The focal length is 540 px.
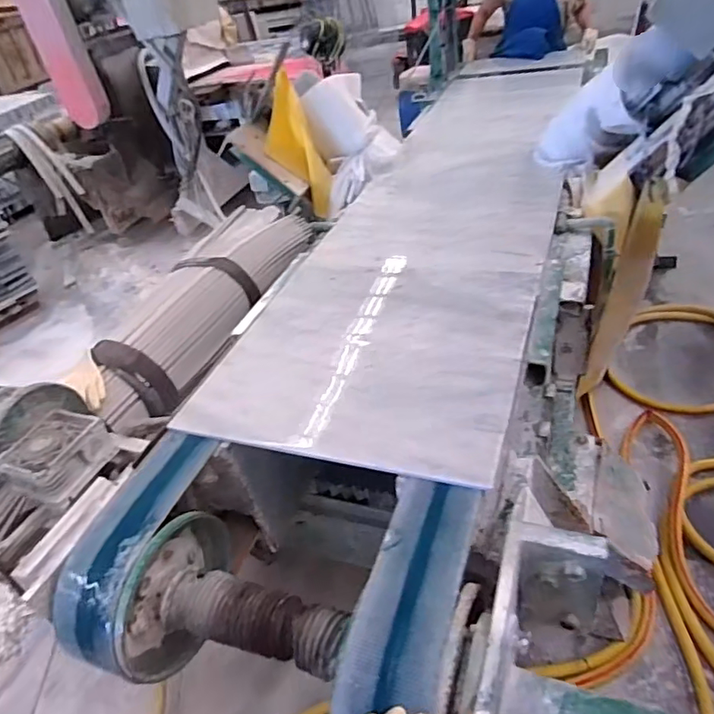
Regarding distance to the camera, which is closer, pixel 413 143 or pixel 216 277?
pixel 216 277

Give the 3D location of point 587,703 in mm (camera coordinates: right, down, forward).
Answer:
(282, 424, 663)

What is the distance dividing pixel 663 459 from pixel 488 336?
1.16 m

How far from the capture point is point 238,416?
101.7 centimetres

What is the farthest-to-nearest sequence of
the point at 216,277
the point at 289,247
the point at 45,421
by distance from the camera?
the point at 289,247 → the point at 216,277 → the point at 45,421

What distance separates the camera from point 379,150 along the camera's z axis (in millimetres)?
1865

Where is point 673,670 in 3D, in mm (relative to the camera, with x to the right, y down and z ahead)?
(741, 734, 1271)

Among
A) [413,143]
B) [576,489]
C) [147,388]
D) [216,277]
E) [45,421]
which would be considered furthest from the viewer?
[413,143]

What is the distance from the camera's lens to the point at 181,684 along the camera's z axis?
1374mm

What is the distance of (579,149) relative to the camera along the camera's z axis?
1636 mm

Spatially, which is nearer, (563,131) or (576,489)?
(576,489)

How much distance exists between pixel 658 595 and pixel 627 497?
36.0cm

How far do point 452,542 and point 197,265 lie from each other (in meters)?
1.17

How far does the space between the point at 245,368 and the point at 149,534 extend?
0.36 m

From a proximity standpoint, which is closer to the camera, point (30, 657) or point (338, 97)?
point (30, 657)

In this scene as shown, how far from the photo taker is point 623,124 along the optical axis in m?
1.50

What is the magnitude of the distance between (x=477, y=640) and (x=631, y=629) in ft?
2.90

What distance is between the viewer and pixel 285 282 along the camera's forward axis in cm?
138.8

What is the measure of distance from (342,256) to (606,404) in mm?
1199

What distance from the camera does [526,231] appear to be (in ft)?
4.84

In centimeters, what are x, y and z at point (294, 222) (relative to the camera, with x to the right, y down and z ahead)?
(-19.7, -42.2, 170.7)

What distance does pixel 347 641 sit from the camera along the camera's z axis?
0.69m

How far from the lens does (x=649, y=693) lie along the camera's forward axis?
1229 millimetres
